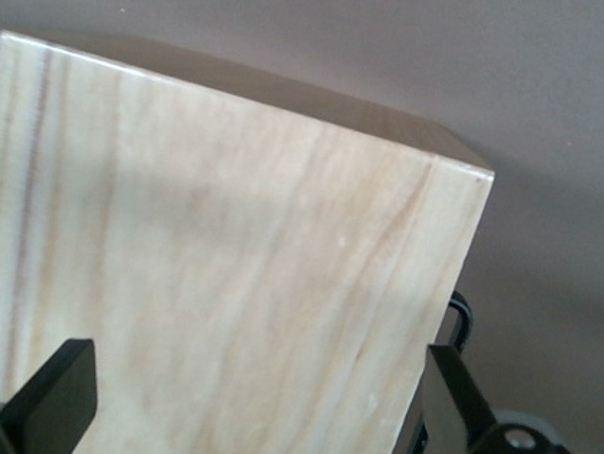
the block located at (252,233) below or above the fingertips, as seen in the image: Above.
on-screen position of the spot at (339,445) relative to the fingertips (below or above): Below.
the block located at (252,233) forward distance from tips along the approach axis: 5 in.
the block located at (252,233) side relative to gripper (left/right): Left.
